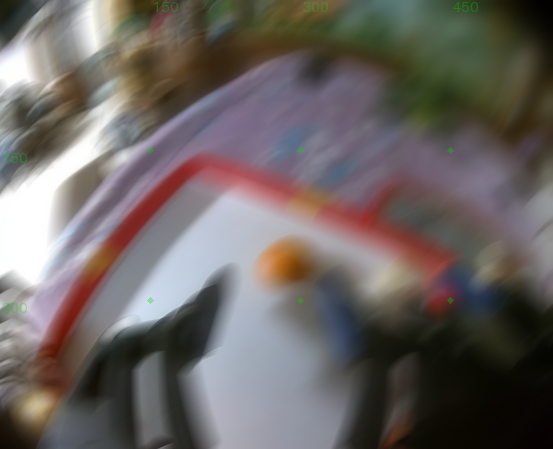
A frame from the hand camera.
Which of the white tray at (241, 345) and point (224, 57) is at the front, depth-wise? the white tray at (241, 345)
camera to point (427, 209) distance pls 19.2cm
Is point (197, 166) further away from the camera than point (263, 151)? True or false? false
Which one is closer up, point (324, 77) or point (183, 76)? point (324, 77)
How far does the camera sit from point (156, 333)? 6.3cm
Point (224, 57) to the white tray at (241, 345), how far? 146.9cm
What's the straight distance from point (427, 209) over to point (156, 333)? 25.6cm
